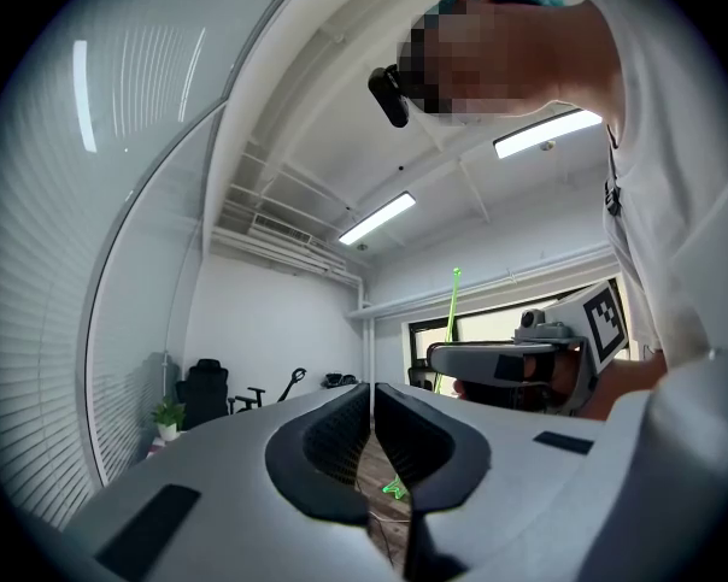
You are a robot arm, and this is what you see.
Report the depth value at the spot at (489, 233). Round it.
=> 2.4 m.
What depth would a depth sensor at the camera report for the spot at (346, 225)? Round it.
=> 3.1 m.
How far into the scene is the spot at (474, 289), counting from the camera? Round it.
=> 2.1 m.
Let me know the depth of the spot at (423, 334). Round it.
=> 3.3 m.
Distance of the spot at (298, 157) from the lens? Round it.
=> 1.9 m.
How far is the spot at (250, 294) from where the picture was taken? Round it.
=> 2.7 m.
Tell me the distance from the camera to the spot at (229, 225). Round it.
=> 2.4 m.
